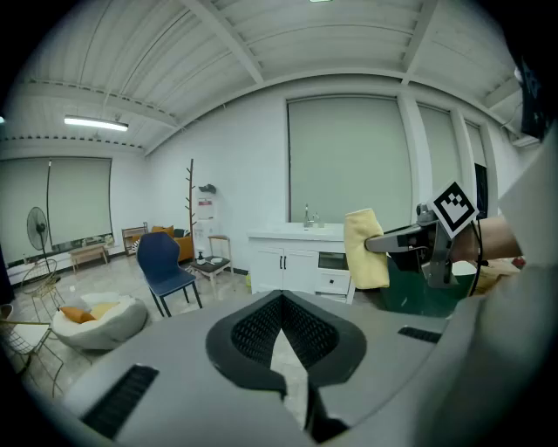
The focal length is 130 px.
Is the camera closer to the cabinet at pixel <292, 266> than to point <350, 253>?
No
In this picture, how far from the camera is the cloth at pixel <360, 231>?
Approximately 21.7 cm
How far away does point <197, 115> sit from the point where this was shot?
Approximately 179.3 cm
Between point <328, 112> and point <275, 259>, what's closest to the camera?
Point <275, 259>
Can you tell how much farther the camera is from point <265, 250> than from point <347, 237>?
Approximately 97.0 cm
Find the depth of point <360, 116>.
Approximately 128.5 cm
